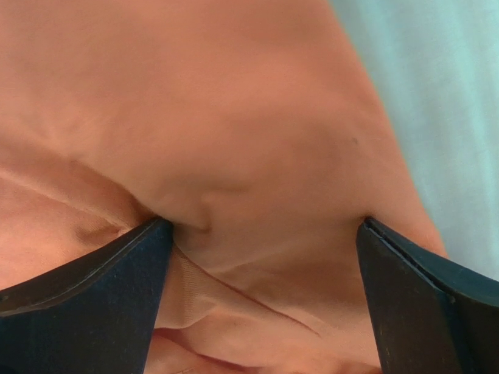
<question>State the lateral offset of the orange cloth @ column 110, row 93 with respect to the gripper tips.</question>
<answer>5cm to the left to line up with the orange cloth @ column 110, row 93.</answer>
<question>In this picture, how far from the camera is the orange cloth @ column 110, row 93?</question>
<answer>It's 12cm away.</answer>
